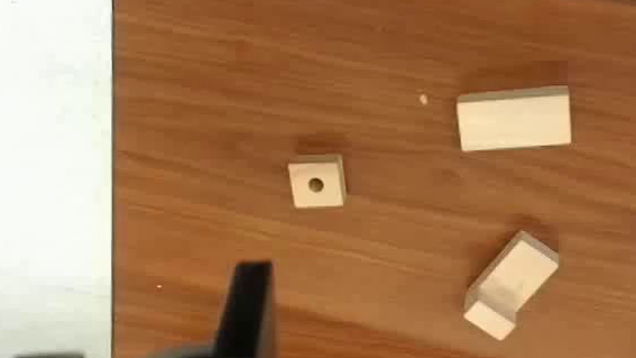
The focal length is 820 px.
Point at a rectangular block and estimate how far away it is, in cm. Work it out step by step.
Pixel: (518, 118)
Edges: (457, 123), (569, 114)
Size in pixels = √((569 − 457)² + (123 − 114)²) = 112 px
True size ≈ 5.9 cm
Depth = focal length × true size / size in pixels = 820 × 5.9 / 112 = 43.2 cm
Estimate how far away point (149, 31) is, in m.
0.486
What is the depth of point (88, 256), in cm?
152.8
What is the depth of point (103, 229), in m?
1.491
